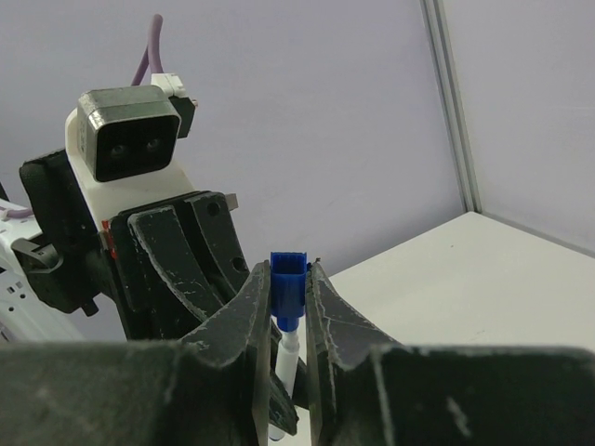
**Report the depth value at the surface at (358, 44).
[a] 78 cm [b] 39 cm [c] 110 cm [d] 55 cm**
[a]

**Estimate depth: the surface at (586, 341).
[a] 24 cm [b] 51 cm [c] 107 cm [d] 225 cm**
[b]

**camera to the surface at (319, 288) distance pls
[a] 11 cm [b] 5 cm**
[a]

